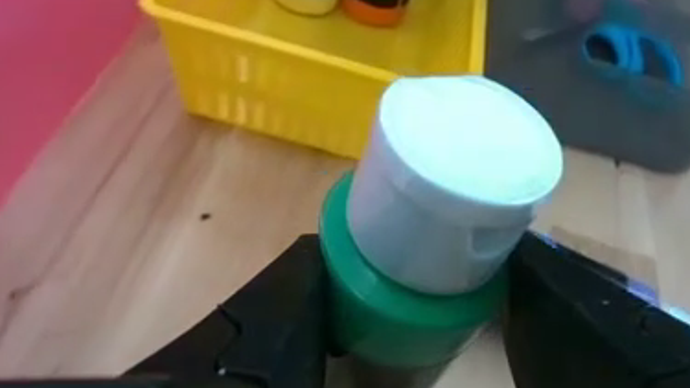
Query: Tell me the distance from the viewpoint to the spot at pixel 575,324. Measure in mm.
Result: The depth is 74 mm.
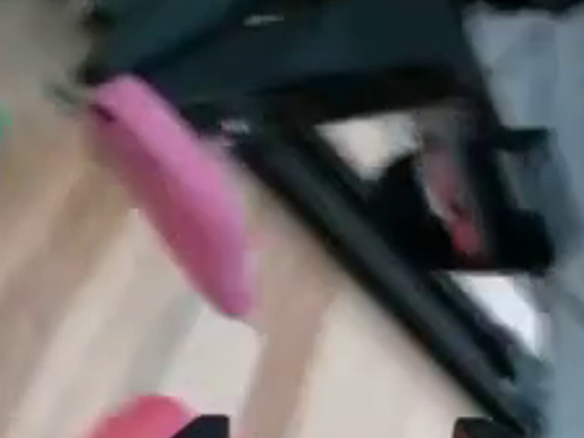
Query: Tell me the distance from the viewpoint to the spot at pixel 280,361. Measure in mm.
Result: The depth is 465 mm.
